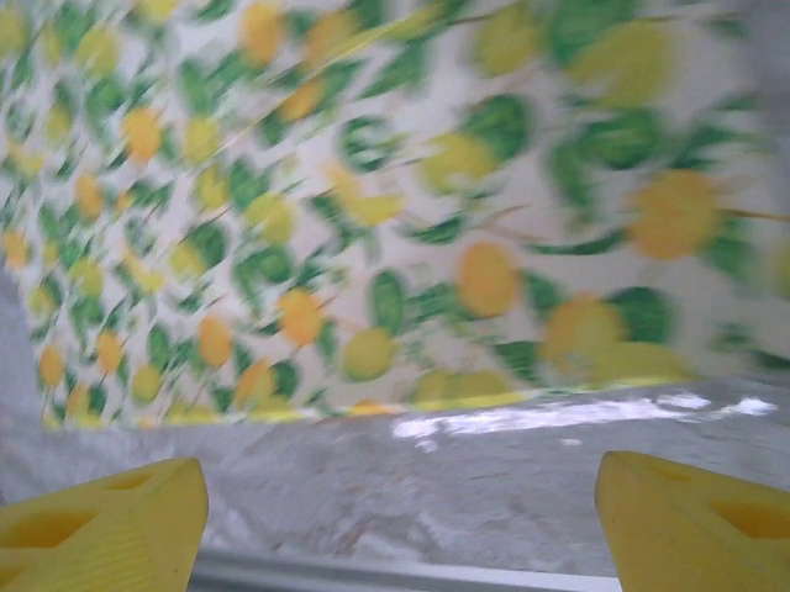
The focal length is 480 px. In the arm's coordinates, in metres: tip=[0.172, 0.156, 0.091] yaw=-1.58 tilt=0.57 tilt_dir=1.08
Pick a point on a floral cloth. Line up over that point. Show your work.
Floral cloth: pixel (280, 210)
Spot straight below the gripper: (496, 382)
Error right in the image ≈ -0.092 m
Error up in the image ≈ 0.051 m
Image right, in the arm's axes = (cos(yaw), sin(yaw)) = (cos(-1.58), sin(-1.58)) = (-0.009, -1.000)
Image up, in the arm's axes = (-sin(yaw), cos(yaw)) = (1.000, -0.009)
Move = error right × image right + error up × image up = -0.092 × (-0.009, -1.000) + 0.051 × (1.000, -0.009) = (0.052, 0.092) m
Goal = tip + move = (0.172, 0.156) + (0.052, 0.092) = (0.224, 0.248) m
Length of the move = √(0.052² + 0.092²) = 0.106 m
Lined up before the move (within 0.02 m)? 0.106 ≥ 0.02, so no
